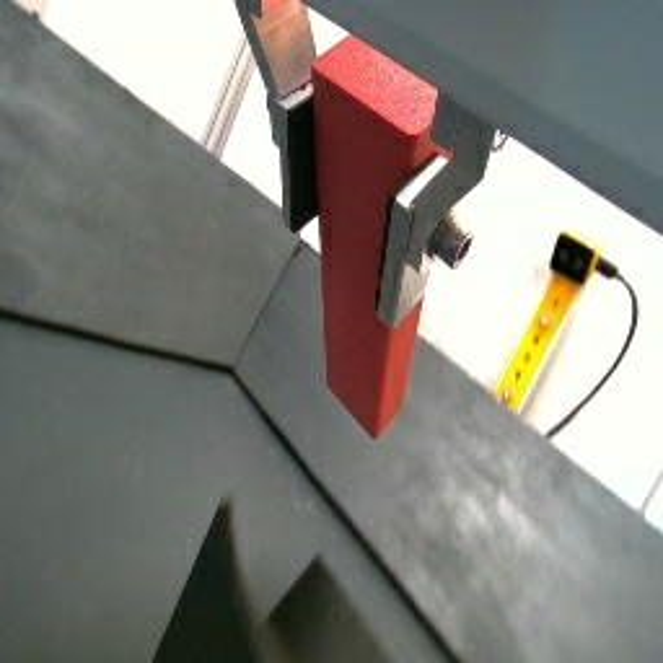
Depth estimate for the surface at (599, 459), please. Approx. 18.6 inches
Depth estimate for the surface at (340, 630), please. Approx. 8.9 inches
Depth estimate for the surface at (459, 299), please. Approx. 22.4 inches
Depth estimate for the surface at (527, 612), please. Approx. 12.7 inches
Depth estimate for the surface at (58, 337), please. Approx. 13.2 inches
Depth estimate for the surface at (501, 387), please. Approx. 19.8 inches
